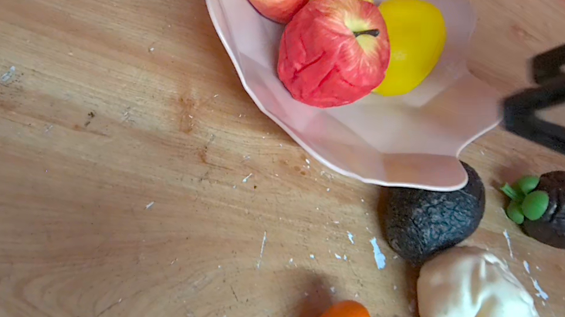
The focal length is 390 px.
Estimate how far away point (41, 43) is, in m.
0.24
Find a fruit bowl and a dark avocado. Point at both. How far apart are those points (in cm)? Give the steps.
Fruit bowl: at (391, 140), depth ≈ 29.6 cm
Dark avocado: at (430, 221), depth ≈ 26.2 cm
Difference in the image plane ≈ 5.0 cm
Depth difference = 29.6 - 26.2 = 3.4 cm
Straight-line distance = √(difference in the image plane² + depth difference²) = √(5.0² + 3.4²) = 6.0 cm
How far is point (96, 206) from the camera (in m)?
0.21
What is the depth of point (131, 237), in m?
0.21
